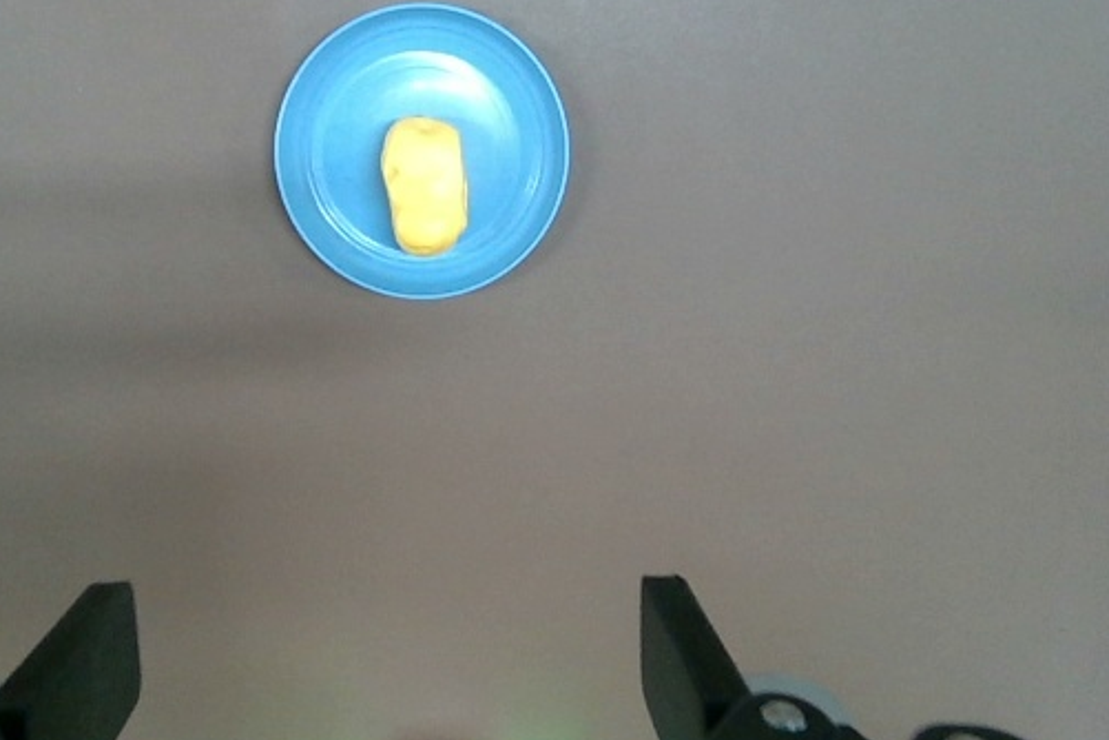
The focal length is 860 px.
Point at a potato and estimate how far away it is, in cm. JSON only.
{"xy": [423, 185], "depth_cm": 54.7}
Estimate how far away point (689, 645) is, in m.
0.122
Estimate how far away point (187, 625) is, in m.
0.680
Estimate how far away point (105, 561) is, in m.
0.664
